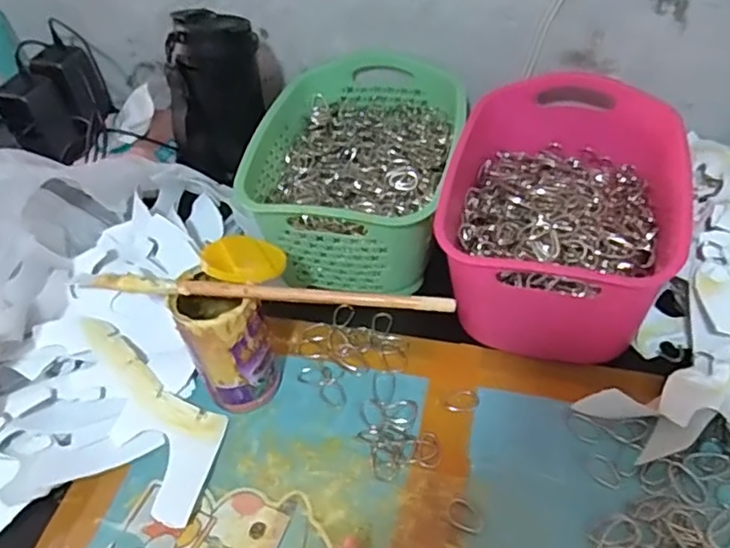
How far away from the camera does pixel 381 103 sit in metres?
0.710

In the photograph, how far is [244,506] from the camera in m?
0.472

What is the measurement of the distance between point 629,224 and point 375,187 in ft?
0.809

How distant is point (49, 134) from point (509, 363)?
1.867 ft

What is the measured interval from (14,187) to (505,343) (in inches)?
17.92

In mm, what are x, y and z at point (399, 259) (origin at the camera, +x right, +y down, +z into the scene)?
(31, -13, 557)

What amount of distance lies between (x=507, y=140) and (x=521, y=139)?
0.048 feet

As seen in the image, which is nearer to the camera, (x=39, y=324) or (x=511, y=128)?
(x=39, y=324)

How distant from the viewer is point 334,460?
48.7 cm

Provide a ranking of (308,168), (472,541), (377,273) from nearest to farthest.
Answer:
(472,541), (377,273), (308,168)

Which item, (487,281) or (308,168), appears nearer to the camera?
(487,281)

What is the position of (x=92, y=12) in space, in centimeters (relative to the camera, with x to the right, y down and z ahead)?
(-32.6, -31.3, 74.2)

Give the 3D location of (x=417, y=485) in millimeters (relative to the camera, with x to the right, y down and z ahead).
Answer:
(40, 160, 471)

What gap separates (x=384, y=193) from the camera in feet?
2.091

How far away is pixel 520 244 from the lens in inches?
21.26

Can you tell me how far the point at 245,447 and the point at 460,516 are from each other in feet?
0.590

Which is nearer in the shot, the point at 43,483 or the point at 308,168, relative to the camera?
the point at 43,483

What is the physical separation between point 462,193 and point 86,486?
0.406 meters

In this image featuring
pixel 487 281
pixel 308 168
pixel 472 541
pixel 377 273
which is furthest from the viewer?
pixel 308 168

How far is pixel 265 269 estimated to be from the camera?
472mm

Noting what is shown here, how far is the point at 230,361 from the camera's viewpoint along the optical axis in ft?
1.555

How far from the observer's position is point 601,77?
2.011 feet

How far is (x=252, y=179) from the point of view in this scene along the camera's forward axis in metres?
0.586
